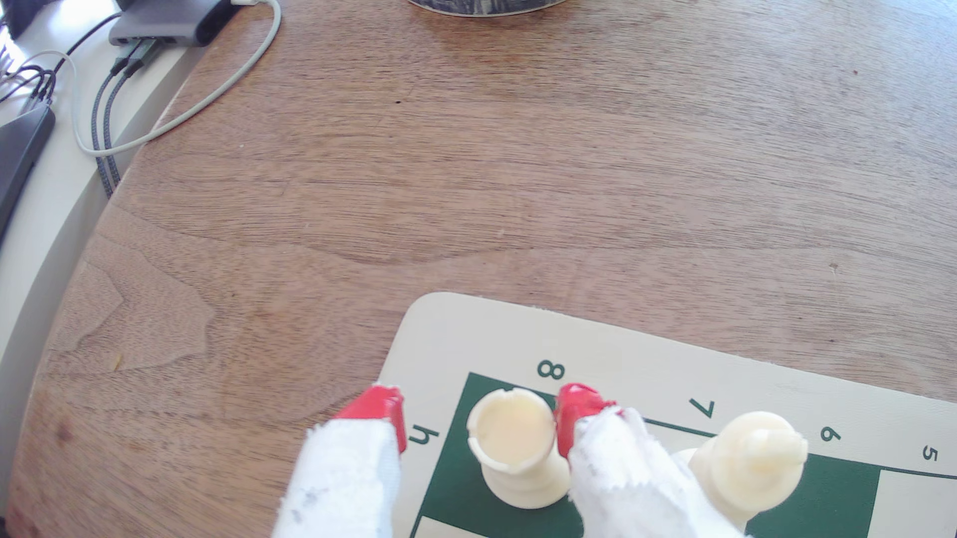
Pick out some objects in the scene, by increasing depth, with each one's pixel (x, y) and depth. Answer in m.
- white chess rook: [512, 437]; 0.113 m
- green white chessboard: [881, 463]; 0.124 m

